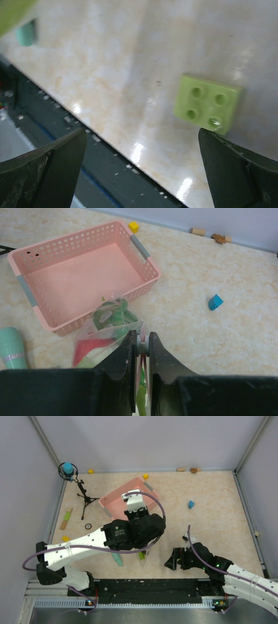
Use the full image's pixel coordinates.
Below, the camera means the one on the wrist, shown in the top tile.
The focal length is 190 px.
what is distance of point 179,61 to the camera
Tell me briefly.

0.154 metres.

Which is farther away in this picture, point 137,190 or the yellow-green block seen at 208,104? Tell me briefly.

point 137,190

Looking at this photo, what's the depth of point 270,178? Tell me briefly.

Roughly 0.062 metres from the viewpoint.

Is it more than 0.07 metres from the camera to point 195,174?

Yep

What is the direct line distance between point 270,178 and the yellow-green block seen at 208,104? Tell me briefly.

approx 0.073 metres

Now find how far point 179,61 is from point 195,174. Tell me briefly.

Roughly 0.098 metres.

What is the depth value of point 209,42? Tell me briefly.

The camera is 0.137 metres from point 209,42.

